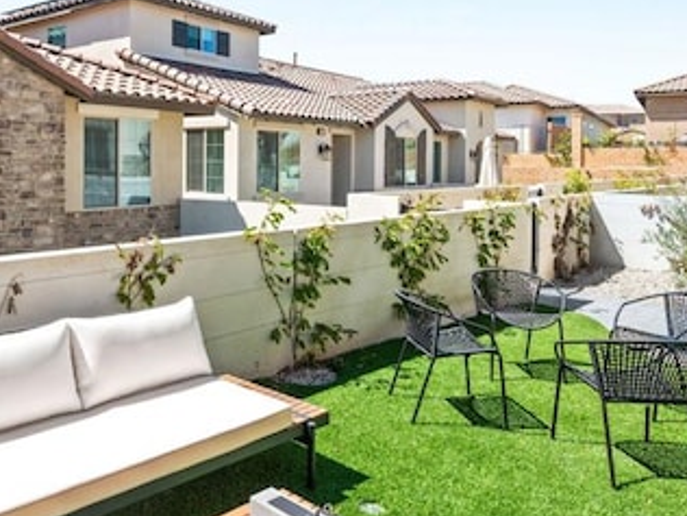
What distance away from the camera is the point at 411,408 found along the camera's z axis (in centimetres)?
690

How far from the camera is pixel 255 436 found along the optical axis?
15.9 feet

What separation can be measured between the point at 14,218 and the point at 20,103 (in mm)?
1741

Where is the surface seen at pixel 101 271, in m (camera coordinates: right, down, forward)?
(-2.09, 0.12, 5.53)

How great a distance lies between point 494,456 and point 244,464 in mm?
2041

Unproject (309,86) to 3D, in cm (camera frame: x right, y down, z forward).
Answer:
(-139, -688, 2645)

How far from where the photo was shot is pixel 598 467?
19.7ft

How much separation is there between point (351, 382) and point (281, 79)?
18958 millimetres

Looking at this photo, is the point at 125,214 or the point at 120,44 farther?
the point at 120,44

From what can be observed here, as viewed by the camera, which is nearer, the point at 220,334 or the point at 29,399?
the point at 29,399

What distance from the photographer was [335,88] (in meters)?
29.1

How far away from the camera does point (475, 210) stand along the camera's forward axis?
417 inches

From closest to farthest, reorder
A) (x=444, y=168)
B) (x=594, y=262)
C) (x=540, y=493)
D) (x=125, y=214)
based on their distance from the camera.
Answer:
(x=540, y=493)
(x=125, y=214)
(x=594, y=262)
(x=444, y=168)

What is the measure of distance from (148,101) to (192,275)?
6.34 m

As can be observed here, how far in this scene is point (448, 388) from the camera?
750 centimetres

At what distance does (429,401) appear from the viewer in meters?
7.09

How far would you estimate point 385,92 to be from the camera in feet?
85.0

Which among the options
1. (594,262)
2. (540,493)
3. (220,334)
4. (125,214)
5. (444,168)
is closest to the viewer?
(540,493)

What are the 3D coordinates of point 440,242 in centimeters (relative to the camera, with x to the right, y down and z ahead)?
(124, -25, 964)

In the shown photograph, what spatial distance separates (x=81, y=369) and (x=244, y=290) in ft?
8.03

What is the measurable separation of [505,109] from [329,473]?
40565 millimetres

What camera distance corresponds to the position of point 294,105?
1974 cm

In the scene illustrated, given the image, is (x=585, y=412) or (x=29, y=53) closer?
(x=585, y=412)
